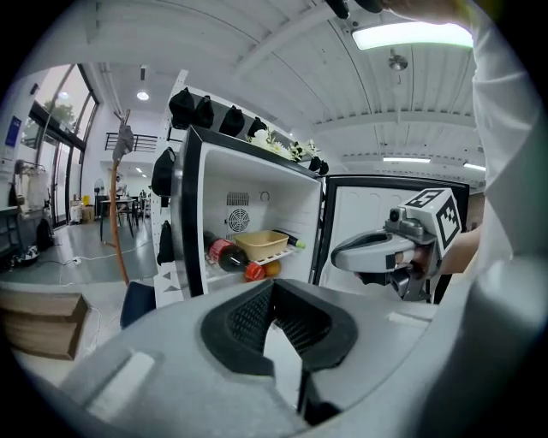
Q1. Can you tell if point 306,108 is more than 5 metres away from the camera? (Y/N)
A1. N

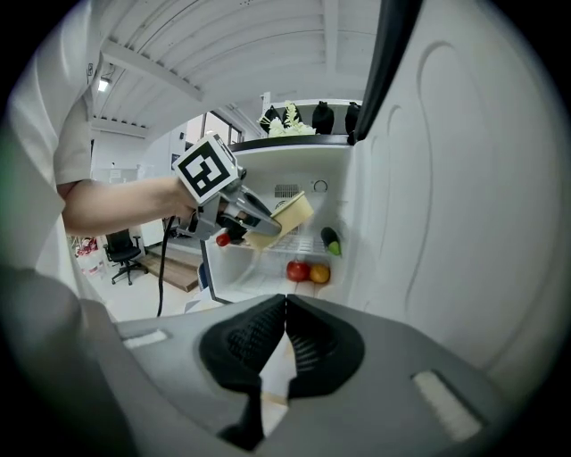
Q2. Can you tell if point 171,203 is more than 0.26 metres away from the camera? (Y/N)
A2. N

